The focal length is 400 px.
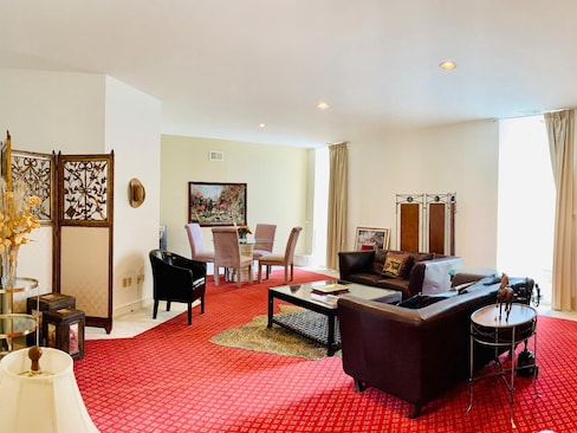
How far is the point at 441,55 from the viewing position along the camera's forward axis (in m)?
3.58

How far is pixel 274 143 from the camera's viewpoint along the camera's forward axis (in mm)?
9193

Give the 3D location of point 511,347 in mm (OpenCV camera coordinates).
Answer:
(1595, 934, 2794)

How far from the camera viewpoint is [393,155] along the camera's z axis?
297 inches

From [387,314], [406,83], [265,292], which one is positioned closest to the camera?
[387,314]

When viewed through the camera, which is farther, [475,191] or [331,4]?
[475,191]

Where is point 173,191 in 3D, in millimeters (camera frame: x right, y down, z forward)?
(-2347, -519, 8287)

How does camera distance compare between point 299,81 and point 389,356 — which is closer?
point 389,356

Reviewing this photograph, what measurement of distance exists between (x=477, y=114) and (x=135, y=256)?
5153mm

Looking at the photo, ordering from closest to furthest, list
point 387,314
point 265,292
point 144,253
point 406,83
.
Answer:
point 387,314 < point 406,83 < point 144,253 < point 265,292

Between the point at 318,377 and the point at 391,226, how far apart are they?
4686 mm

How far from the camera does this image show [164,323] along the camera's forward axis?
15.8ft

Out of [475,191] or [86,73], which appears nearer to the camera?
[86,73]

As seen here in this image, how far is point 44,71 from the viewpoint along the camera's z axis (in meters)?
4.50

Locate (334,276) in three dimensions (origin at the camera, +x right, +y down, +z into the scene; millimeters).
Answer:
(933, 1214, 8093)

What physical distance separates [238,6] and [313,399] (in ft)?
9.56

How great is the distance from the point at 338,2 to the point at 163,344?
349 cm

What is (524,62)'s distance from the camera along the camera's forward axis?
144 inches

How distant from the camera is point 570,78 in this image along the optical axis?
13.3ft

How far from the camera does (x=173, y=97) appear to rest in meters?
5.35

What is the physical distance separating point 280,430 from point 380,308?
103cm

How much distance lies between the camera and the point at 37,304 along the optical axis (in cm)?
381

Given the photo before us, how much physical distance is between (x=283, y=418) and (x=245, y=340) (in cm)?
159
